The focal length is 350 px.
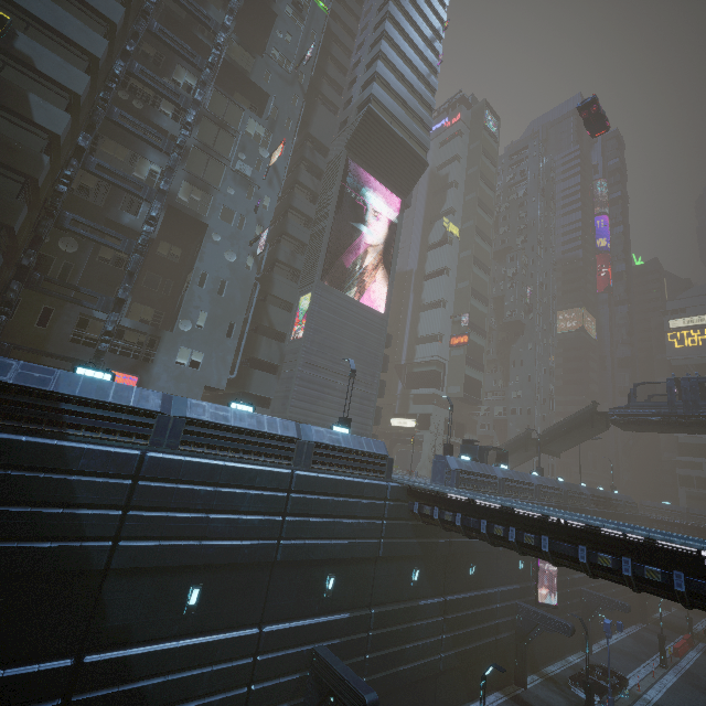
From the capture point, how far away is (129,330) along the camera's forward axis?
23.9 m

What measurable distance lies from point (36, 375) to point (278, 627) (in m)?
13.0

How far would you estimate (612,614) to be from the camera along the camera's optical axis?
3731 centimetres

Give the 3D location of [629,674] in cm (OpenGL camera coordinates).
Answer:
(2227, -2592, -2845)

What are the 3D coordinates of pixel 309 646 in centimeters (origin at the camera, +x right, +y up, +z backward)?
(-187, -1260, -1513)

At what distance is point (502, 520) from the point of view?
51.3 ft

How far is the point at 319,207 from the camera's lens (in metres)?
35.6

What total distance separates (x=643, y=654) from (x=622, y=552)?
34096mm

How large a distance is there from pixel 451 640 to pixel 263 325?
2596 centimetres

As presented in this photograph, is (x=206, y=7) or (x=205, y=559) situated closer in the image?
(x=205, y=559)

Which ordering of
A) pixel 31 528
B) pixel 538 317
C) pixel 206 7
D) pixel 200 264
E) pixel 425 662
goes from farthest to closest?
pixel 538 317, pixel 206 7, pixel 200 264, pixel 425 662, pixel 31 528

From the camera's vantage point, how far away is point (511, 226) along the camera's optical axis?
74.9 m

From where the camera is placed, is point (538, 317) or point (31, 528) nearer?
point (31, 528)

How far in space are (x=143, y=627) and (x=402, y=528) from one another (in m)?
12.3

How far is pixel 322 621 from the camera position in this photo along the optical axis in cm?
1563

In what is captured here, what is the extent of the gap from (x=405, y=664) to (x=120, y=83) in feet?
133

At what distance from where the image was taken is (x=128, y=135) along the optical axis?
80.4 ft

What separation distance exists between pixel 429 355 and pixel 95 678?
5052cm

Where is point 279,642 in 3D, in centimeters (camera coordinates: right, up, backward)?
(-297, -1173, -1430)

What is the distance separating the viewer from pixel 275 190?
3156 centimetres

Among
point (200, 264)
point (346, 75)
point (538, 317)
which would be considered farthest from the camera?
point (538, 317)

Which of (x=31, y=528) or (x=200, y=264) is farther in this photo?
(x=200, y=264)

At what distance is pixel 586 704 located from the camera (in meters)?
20.9
